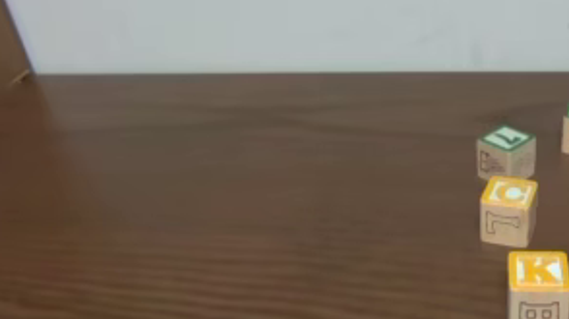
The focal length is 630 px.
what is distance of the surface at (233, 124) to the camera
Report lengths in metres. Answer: 0.574
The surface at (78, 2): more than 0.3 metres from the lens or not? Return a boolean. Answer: true
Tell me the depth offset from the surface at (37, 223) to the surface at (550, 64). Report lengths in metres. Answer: 0.084
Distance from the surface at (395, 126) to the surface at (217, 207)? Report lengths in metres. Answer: 0.163
